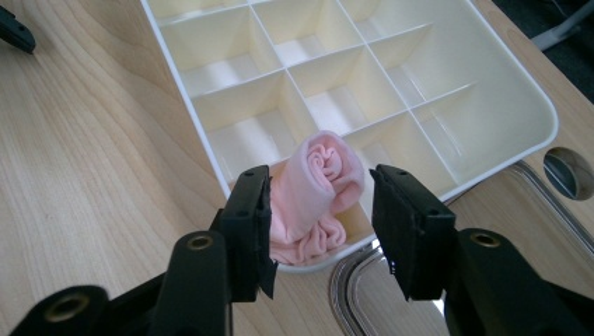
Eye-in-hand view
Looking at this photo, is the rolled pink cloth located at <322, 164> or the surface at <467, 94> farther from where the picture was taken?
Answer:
the surface at <467, 94>
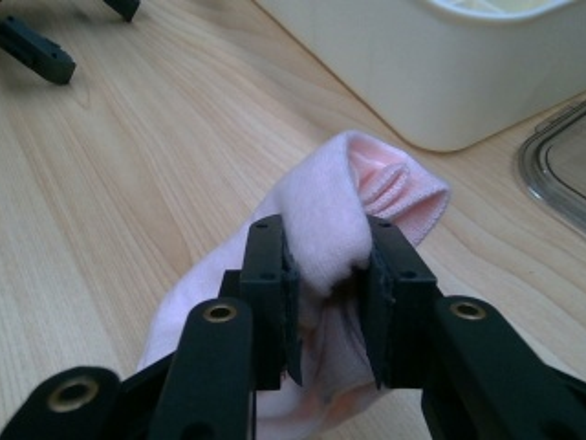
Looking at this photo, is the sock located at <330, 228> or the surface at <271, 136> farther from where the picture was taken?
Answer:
the surface at <271, 136>
